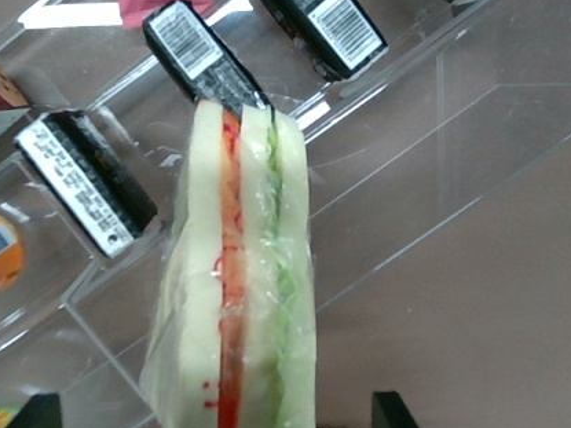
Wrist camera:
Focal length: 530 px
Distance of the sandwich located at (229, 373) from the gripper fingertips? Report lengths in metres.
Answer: About 0.02 m straight-line.
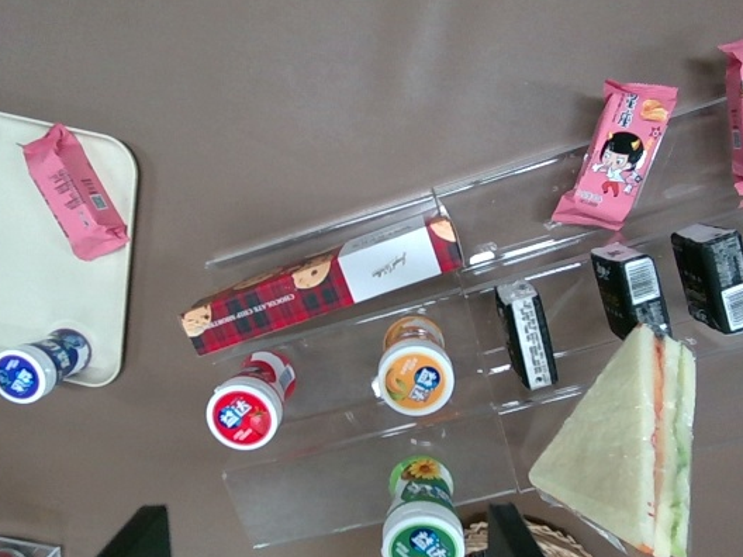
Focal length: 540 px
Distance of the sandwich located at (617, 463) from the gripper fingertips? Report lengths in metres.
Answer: About 0.26 m straight-line.
